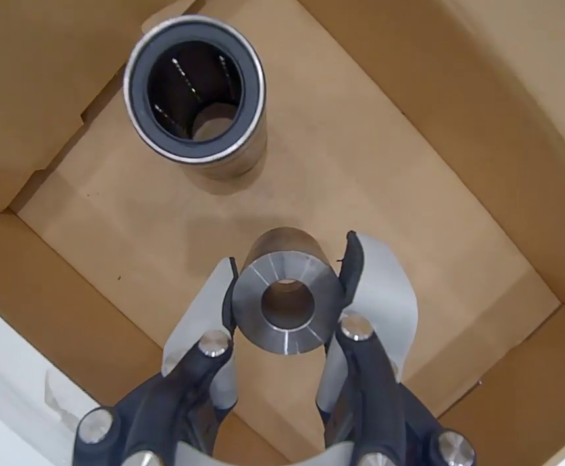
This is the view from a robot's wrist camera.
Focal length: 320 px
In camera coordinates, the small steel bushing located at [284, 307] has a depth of 111 mm.
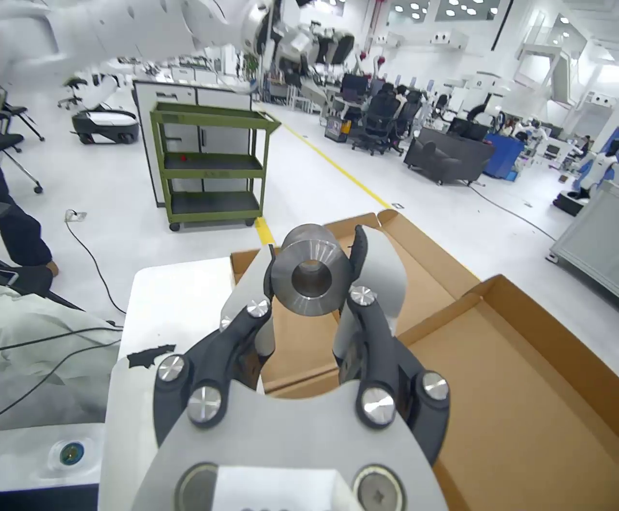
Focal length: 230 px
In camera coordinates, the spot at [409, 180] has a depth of 2865 mm.
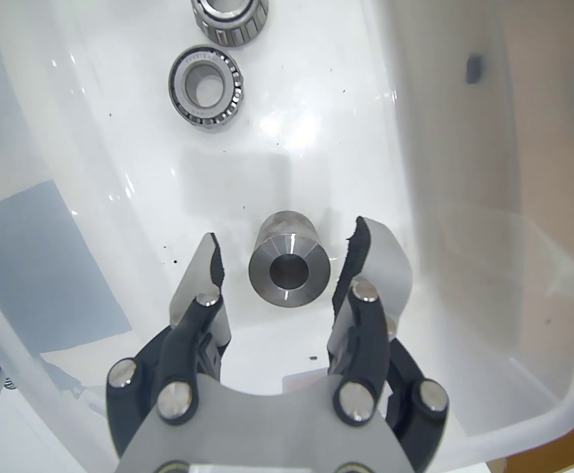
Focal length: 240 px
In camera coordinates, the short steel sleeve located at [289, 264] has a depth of 106 mm.
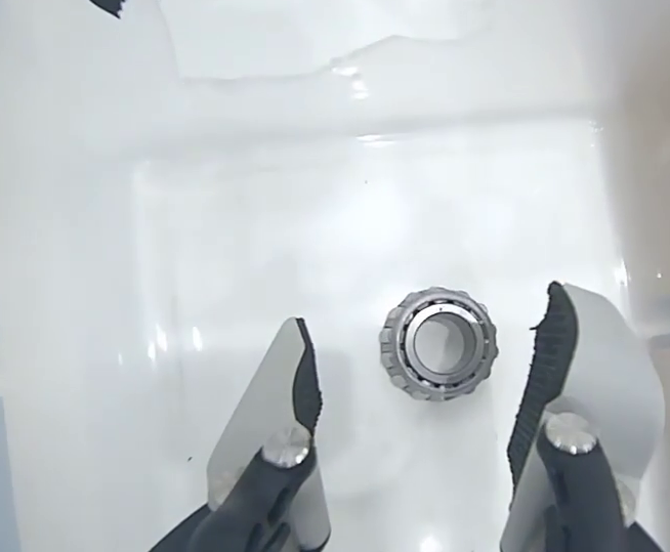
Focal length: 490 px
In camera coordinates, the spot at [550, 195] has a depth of 171 mm.
